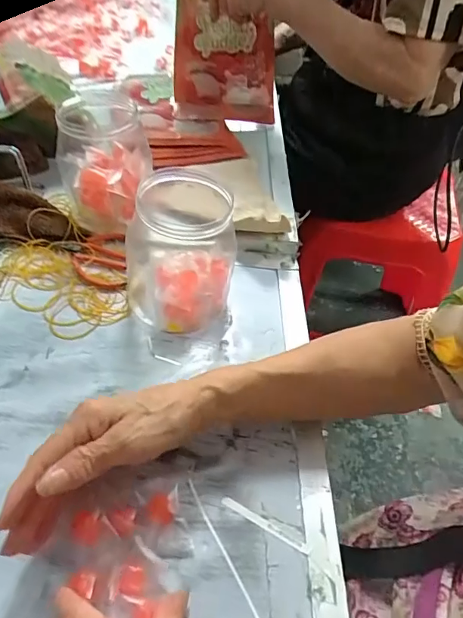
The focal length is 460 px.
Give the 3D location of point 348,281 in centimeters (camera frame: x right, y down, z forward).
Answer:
(35.0, -8.4, 138.0)

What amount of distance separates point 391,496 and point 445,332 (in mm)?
800

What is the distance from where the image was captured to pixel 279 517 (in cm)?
35.1

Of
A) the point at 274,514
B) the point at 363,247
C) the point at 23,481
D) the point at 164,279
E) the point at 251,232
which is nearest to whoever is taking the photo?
the point at 23,481

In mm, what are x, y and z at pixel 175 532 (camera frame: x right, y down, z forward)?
(-41, 163, 338)

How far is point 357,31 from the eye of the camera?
22.44 inches

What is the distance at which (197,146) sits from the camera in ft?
2.07

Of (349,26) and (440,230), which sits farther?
(440,230)

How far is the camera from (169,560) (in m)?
0.33

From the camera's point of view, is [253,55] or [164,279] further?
[253,55]

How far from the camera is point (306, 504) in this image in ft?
1.18

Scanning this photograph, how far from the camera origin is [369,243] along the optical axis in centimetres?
83.9

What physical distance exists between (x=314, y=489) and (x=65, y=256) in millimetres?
342

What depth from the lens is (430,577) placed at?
13.23 inches

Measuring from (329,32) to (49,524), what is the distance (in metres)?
0.59

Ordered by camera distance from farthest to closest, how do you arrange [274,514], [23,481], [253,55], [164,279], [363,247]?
[363,247], [253,55], [164,279], [274,514], [23,481]

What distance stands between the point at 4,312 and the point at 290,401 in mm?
292

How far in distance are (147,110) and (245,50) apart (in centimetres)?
17.2

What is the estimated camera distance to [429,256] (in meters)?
0.86

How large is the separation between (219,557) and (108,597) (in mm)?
78

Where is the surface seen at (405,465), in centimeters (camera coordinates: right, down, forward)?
(38.9, 35.0, 103.3)

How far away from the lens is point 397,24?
549 mm
